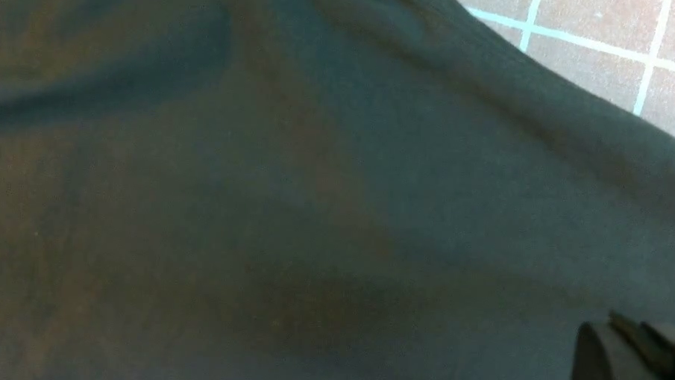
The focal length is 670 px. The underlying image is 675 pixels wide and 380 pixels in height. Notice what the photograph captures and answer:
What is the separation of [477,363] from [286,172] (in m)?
0.097

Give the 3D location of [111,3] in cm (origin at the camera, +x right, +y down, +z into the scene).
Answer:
(-8.0, -6.6, 24.8)

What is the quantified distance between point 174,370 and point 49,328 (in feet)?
0.149

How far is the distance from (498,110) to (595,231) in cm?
5.6

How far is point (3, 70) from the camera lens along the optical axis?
0.249 m

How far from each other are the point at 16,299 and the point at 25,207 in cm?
3.2

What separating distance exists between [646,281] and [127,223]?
18.6 centimetres

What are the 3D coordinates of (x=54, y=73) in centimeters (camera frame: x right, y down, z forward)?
(-10.0, -4.1, 24.9)

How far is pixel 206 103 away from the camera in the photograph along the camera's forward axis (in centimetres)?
24.6

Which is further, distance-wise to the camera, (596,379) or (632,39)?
(632,39)

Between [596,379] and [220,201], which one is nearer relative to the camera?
[596,379]

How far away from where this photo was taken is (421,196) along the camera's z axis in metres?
0.238

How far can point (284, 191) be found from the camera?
0.241 meters

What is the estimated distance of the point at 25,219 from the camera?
0.247m

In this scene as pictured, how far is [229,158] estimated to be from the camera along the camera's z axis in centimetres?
24.4

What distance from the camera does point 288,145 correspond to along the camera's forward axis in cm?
24.2

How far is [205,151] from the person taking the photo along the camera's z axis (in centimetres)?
24.5

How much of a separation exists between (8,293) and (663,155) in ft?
0.773

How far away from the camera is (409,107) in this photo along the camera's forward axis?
0.240 metres

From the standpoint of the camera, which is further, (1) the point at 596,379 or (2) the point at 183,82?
(2) the point at 183,82

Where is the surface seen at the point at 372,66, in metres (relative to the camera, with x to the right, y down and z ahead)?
(0.013, -0.044, 0.242)
